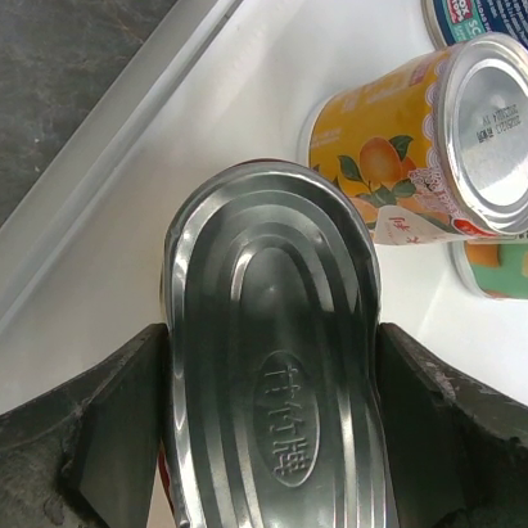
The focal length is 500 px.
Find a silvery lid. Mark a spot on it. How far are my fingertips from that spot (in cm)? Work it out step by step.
Where the fingertips would meet: pixel (272, 333), depth ≈ 14.9 cm
Silvery lid: pixel (496, 116), depth ≈ 16.0 cm
Ahead = object depth - fingertip depth = 16.0 - 14.9 = 1.1 cm
Right of the fingertips ≈ 7.2 cm
Down from the fingertips ≈ -6.8 cm
Straight-line distance = √(ahead² + right² + down²) = √(1.1² + 7.2² + (-6.8)²) = 10.0 cm
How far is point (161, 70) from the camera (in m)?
0.17
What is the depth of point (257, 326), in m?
0.13
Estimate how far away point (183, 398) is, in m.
0.12
